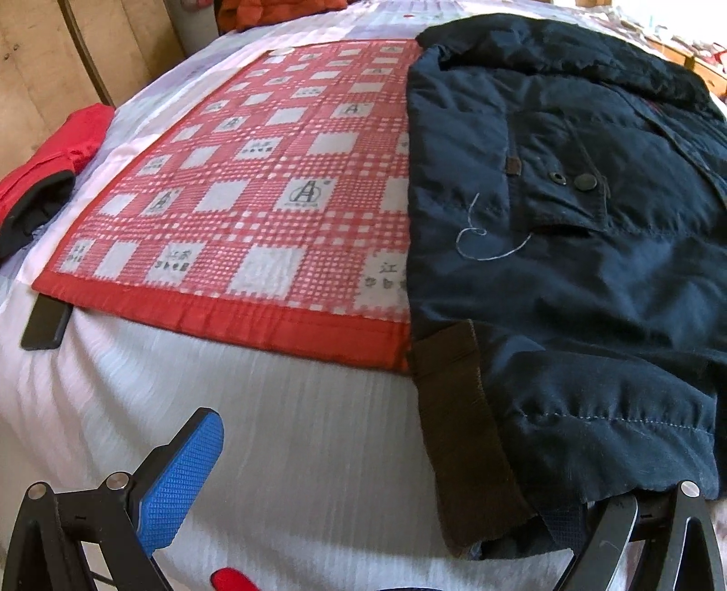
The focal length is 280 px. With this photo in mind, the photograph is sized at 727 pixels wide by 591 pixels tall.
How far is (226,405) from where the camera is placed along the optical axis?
12.2cm

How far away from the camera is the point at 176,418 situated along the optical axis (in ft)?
0.39

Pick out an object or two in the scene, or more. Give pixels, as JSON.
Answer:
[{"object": "navy jacket", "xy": [568, 273]}, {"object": "bed", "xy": [295, 432]}, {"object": "brown ribbed cuff", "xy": [459, 423]}, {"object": "red checked mat", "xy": [254, 200]}]
